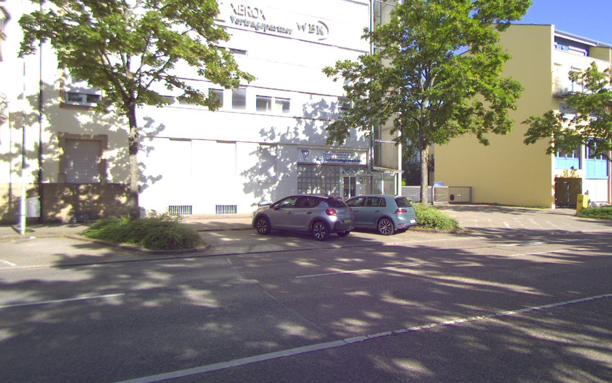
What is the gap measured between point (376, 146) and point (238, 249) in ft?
57.9

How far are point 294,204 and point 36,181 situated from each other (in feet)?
38.5

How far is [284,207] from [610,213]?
2029 centimetres

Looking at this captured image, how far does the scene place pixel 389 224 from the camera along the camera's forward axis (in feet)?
45.5

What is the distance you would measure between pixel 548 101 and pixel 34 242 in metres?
34.2

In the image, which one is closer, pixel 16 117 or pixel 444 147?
pixel 16 117

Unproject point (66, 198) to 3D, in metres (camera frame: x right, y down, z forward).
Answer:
(-10.58, 0.28, 17.13)

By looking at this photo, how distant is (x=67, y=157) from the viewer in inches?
682

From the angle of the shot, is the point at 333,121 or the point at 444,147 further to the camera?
the point at 444,147

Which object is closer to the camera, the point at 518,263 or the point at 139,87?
the point at 518,263

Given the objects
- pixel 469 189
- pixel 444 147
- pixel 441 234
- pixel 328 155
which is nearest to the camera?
pixel 441 234

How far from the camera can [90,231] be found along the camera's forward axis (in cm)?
1251

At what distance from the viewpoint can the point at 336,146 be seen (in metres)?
22.3

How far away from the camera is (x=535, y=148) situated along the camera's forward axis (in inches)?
1198

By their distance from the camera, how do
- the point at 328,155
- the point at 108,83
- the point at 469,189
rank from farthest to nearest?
1. the point at 469,189
2. the point at 328,155
3. the point at 108,83

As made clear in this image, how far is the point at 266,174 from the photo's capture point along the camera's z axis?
68.1 ft

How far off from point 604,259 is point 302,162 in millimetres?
15516

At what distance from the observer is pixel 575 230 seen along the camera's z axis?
14.7 metres

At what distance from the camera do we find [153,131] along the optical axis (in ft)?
60.6

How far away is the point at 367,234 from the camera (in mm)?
13240

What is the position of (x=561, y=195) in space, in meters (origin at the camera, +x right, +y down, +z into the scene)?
(23.00, 0.38, 32.33)

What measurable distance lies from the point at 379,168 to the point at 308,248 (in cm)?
1318

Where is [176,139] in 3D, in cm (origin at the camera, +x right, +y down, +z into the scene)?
(-646, -249, 1905)
